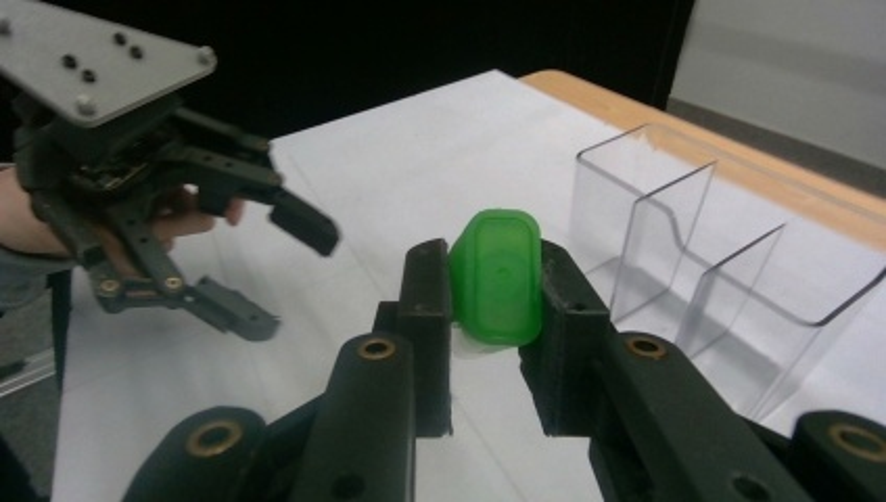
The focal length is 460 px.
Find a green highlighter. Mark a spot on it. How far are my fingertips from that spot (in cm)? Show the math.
Where the fingertips would meet: at (477, 285), depth ≈ 11.2 cm
Green highlighter: at (496, 249), depth ≈ 9.1 cm
Ahead = object depth − fingertip depth = 9.1 − 11.2 = -2.1 cm
Right of the fingertips ≈ 0.2 cm
Down from the fingertips ≈ -0.9 cm
Straight-line distance = √(ahead² + right² + down²) = √((-2.1)² + 0.2² + (-0.9)²) = 2.3 cm
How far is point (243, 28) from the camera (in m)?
0.878
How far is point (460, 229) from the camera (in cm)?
37.3
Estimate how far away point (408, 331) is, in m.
0.078
